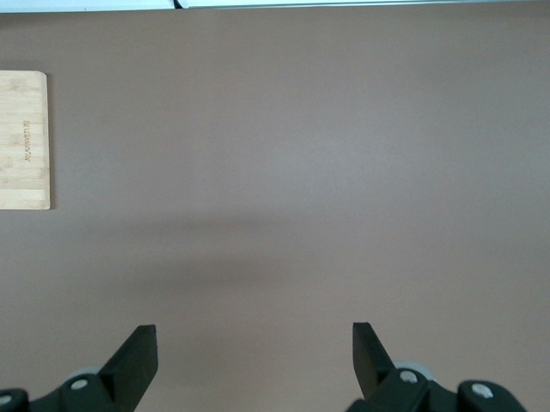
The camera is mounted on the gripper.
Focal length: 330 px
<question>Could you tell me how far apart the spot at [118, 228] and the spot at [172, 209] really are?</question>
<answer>I get 105 millimeters.</answer>
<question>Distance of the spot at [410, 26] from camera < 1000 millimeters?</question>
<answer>Yep.</answer>
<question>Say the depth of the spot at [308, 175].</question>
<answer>Depth: 588 millimeters.</answer>
